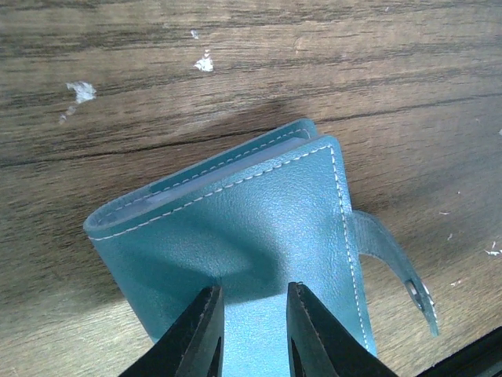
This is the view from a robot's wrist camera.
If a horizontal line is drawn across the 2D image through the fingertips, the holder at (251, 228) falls above it.
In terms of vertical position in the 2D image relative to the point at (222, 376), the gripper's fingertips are further up.
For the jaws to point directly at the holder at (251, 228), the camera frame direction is up.
